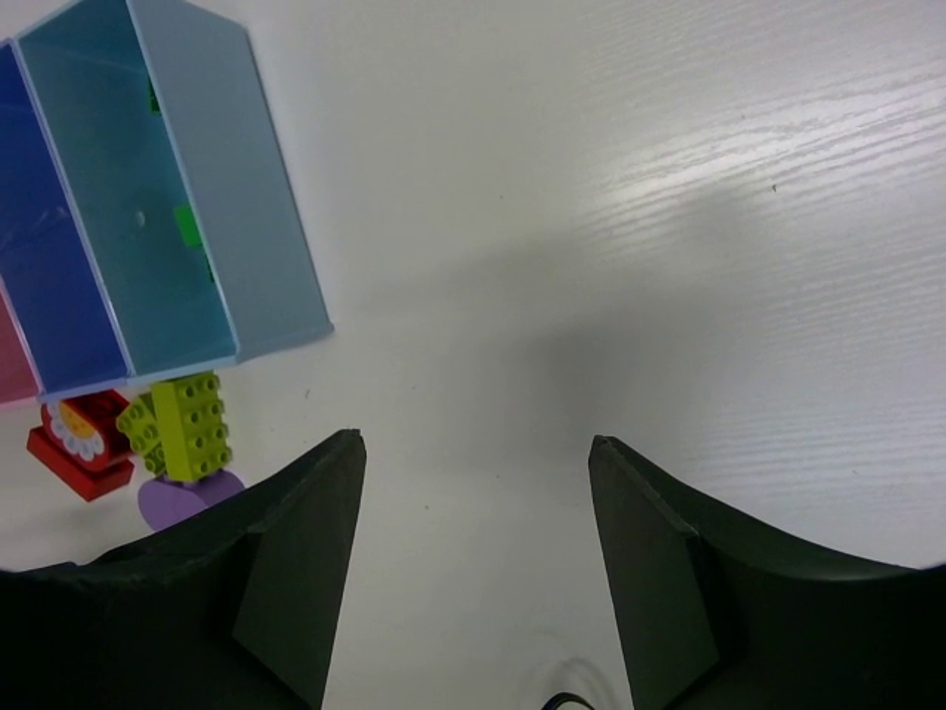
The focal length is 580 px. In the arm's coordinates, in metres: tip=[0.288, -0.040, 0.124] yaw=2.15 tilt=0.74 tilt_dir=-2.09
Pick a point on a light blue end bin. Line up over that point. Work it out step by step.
Light blue end bin: at (253, 194)
Going straight down, the gripper lands at: (588, 349)
Offset right in the image ≈ -0.159 m
Offset up in the image ≈ 0.074 m
Image right, in the arm's axes = (cos(yaw), sin(yaw)) = (cos(2.15), sin(2.15)) = (-0.547, 0.837)
Image up, in the arm's axes = (-sin(yaw), cos(yaw)) = (-0.837, -0.547)
Move = offset right × image right + offset up × image up = -0.159 × (-0.547, 0.837) + 0.074 × (-0.837, -0.547) = (0.025, -0.174) m
New position = tip + move = (0.288, -0.040) + (0.025, -0.174) = (0.313, -0.214) m
Distance to move = √(0.025² + (-0.174)²) = 0.176 m
Lined up before the move (within 0.02 m)? 0.176 ≥ 0.02, so no
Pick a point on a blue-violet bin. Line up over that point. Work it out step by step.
Blue-violet bin: at (59, 252)
Going straight down, the gripper lands at: (588, 349)
Offset right in the image ≈ -0.302 m
Offset up in the image ≈ 0.047 m
Image right, in the arm's axes = (cos(yaw), sin(yaw)) = (cos(2.15), sin(2.15)) = (-0.547, 0.837)
Image up, in the arm's axes = (-sin(yaw), cos(yaw)) = (-0.837, -0.547)
Move = offset right × image right + offset up × image up = -0.302 × (-0.547, 0.837) + 0.047 × (-0.837, -0.547) = (0.126, -0.278) m
New position = tip + move = (0.288, -0.040) + (0.126, -0.278) = (0.414, -0.318) m
Distance to move = √(0.126² + (-0.278)²) = 0.305 m
Lined up before the move (within 0.02 m)? 0.305 ≥ 0.02, so no
